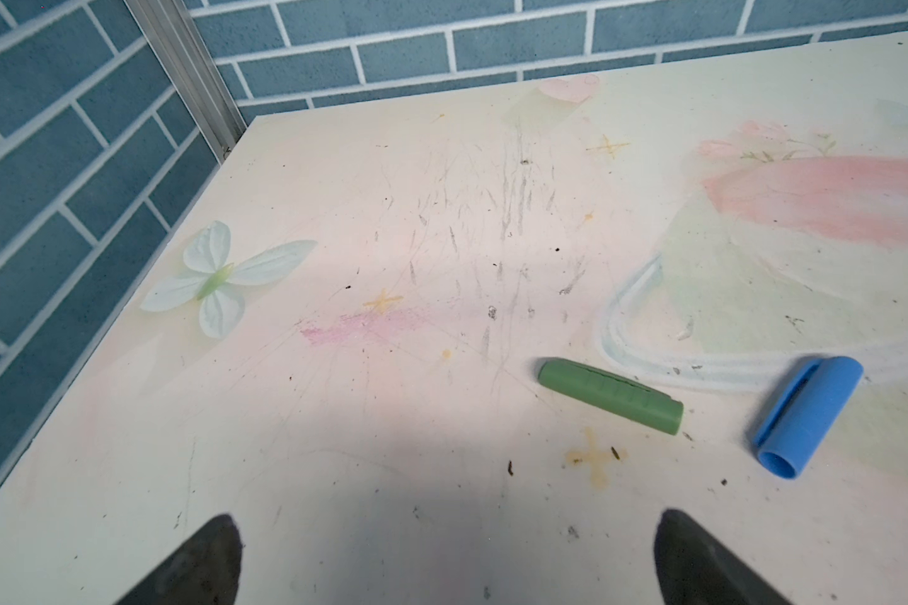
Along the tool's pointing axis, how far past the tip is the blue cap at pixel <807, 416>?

Roughly 6.3 cm

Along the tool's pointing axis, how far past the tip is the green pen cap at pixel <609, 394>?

Roughly 8.3 cm

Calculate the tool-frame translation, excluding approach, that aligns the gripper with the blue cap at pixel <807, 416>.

Right 14.4 cm, down 2.9 cm

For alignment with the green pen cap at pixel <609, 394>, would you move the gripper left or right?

Right

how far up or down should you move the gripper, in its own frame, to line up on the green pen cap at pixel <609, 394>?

Down 3.5 cm

